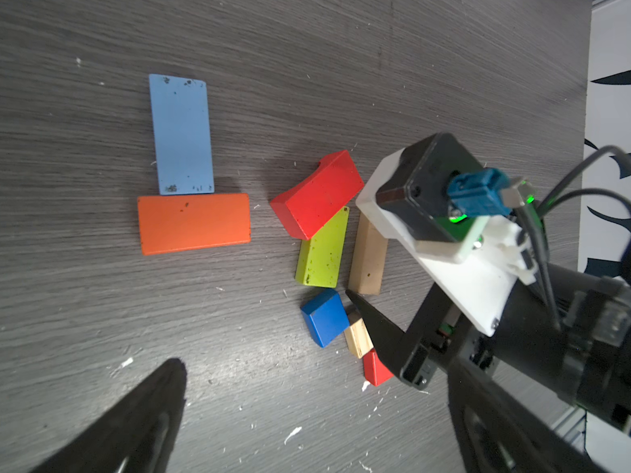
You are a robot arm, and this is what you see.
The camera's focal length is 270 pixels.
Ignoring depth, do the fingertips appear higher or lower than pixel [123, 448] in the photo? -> higher
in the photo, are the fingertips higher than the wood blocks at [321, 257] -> no
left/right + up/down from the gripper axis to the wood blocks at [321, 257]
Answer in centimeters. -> right: 0.8 cm / down: 2.9 cm
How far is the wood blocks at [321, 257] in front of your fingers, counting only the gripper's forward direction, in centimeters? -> 11.0 cm
